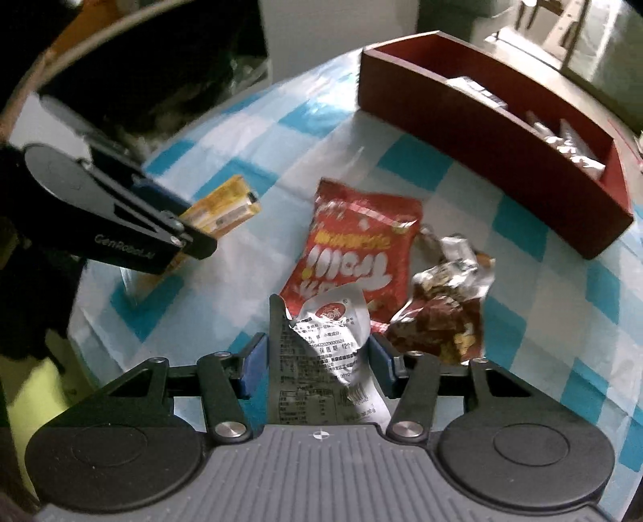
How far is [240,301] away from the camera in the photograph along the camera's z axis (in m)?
0.19

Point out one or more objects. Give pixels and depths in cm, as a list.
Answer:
- silver-and-brown wrapper (446, 305): 16.6 cm
- silver crinkled packet (326, 349): 12.8 cm

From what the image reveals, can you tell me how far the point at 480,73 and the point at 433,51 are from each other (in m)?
0.07

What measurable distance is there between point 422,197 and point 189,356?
0.687ft

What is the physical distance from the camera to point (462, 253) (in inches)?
7.10

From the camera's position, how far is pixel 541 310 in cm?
18.1

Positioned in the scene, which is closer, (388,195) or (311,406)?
(311,406)

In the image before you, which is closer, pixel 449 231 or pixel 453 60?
pixel 449 231

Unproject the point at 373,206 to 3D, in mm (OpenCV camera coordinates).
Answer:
(35, -44, 199)

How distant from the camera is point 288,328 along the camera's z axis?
13.4 cm

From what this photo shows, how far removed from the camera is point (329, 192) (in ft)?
0.67

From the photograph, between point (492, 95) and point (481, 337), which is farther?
point (492, 95)

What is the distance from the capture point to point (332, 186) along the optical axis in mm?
208

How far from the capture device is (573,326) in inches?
6.83

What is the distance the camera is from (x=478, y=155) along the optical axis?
0.737 feet

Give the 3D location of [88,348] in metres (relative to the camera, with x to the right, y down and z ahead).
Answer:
(-0.194, 0.064, 0.187)

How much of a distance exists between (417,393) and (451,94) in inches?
9.26
